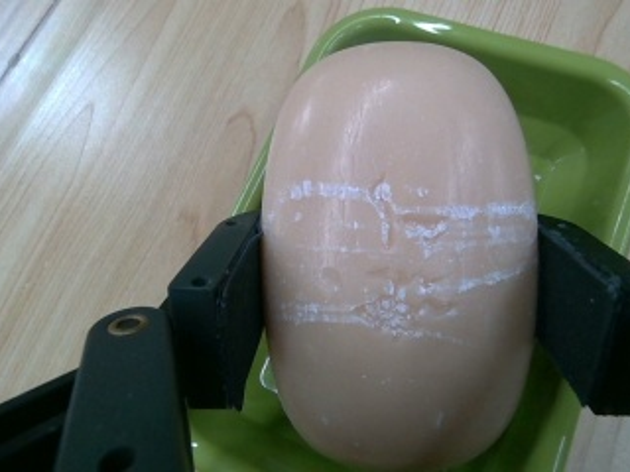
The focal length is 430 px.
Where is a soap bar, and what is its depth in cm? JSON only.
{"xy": [398, 213], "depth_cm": 7.7}
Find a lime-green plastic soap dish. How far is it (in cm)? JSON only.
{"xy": [585, 111], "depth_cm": 11.3}
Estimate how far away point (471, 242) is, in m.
0.08
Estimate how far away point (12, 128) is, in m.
0.18
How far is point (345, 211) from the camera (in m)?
0.08
